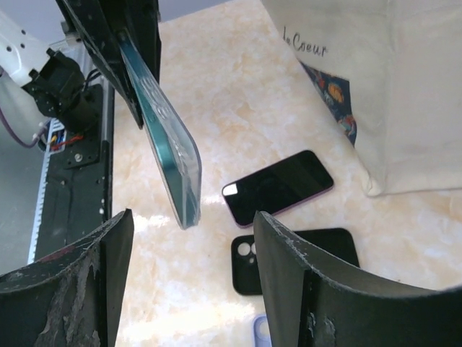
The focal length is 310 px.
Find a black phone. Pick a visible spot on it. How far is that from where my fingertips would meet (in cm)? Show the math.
Where the fingertips would meet: pixel (194, 219), depth: about 14.9 cm
Black phone: pixel (294, 180), depth: about 43.9 cm
Forward = object depth - fingertip depth = 43.9 - 14.9 = 29.0 cm
Right of the fingertips: about 13.4 cm
Down from the fingertips: about -1.4 cm
Distance = sqrt(forward^2 + right^2 + down^2) = sqrt(29.0^2 + 13.4^2 + (-1.4)^2) = 32.0 cm
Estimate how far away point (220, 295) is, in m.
0.396
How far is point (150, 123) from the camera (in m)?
0.167
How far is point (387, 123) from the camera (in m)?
0.316
